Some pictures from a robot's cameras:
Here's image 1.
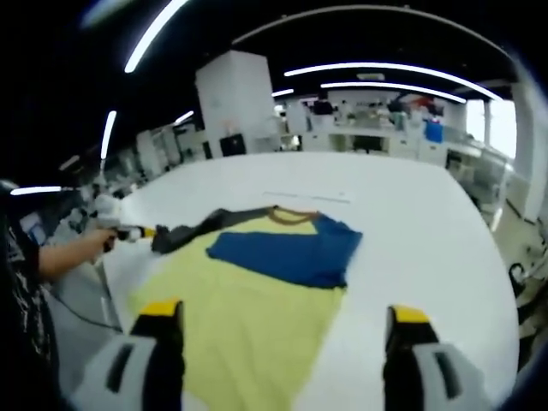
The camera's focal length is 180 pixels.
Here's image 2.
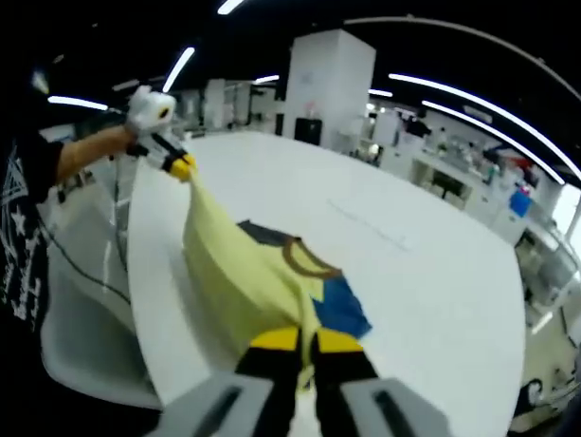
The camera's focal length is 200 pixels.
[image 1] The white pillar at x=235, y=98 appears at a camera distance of 2260 mm.
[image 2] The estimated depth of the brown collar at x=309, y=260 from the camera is 376 mm.
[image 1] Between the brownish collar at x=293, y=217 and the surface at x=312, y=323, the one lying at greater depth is the brownish collar at x=293, y=217.
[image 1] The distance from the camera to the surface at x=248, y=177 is 805 mm.
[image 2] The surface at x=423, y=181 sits 2401 mm from the camera.
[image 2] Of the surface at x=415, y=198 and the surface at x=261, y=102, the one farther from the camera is the surface at x=261, y=102.
